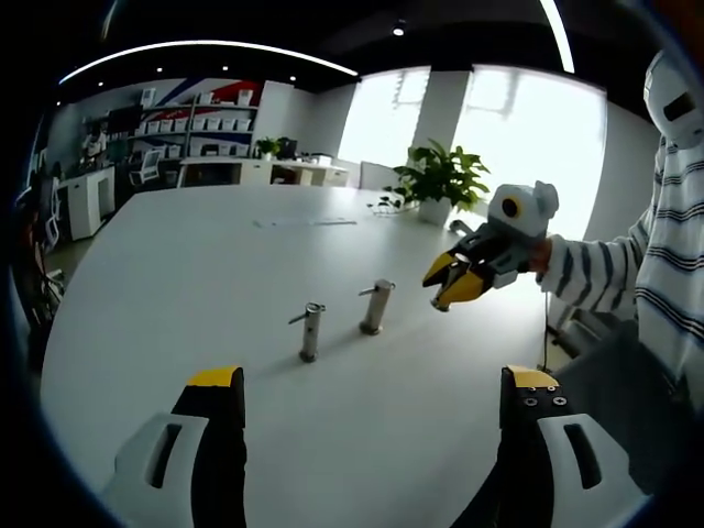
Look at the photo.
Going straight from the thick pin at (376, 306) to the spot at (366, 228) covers forty-three centimetres.
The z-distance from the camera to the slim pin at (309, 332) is nineteen centimetres.
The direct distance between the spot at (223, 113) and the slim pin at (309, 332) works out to five hundred forty-three centimetres.
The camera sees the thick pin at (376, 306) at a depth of twenty-five centimetres.
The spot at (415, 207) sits one hundred seven centimetres from the camera.
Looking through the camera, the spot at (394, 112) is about three hundred three centimetres away.
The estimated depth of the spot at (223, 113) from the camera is three hundred thirty-four centimetres.
